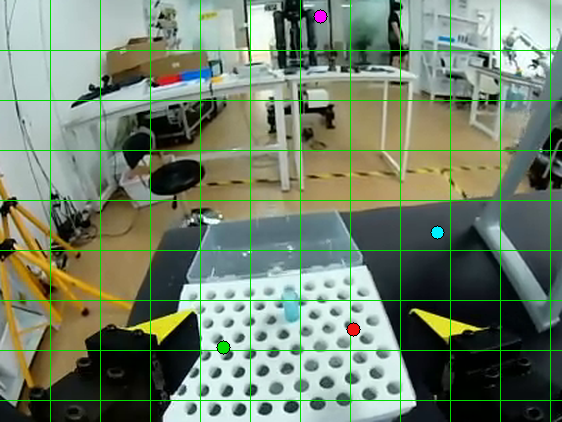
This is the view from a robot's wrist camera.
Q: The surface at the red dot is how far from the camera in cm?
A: 15 cm
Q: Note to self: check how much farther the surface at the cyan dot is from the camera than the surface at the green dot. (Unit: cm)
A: 15 cm
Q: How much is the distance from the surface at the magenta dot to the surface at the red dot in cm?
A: 579 cm
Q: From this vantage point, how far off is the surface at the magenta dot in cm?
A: 450 cm
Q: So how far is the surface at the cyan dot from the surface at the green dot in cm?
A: 27 cm
